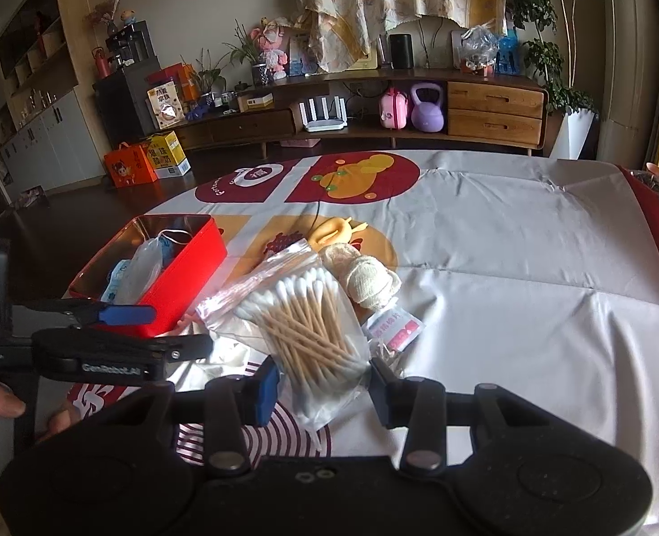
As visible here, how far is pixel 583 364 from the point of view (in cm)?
25.0

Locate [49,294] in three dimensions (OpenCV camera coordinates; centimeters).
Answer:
(-159.4, 12.3, 140.6)

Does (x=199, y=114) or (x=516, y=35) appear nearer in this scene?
(x=516, y=35)

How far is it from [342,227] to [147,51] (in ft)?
8.508

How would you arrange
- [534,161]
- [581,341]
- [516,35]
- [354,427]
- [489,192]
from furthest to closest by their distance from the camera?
[516,35]
[534,161]
[489,192]
[581,341]
[354,427]

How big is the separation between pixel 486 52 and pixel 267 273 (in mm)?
1767

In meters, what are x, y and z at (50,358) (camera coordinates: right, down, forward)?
(-0.152, 0.047, 0.130)

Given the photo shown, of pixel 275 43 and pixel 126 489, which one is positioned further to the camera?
pixel 275 43

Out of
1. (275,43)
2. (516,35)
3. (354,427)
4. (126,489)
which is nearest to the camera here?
(126,489)

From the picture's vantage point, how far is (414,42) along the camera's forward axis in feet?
5.122

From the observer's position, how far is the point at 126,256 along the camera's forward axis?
0.484m

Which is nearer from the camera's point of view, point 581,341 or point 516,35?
point 581,341

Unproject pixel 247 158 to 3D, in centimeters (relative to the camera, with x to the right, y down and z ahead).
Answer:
(-53.1, -71.2, 205.7)

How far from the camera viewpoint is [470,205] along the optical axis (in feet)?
1.568

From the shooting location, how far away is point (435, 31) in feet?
4.858

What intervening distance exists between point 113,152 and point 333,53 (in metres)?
1.758

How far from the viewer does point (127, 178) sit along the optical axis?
7.220 ft

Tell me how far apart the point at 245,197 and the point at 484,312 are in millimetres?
457

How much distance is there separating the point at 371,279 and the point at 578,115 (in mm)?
1710

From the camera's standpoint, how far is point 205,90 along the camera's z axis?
205.6 cm

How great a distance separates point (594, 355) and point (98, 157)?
10.712ft

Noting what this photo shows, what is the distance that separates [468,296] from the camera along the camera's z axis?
1.113ft

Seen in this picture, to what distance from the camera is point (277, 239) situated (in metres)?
0.475
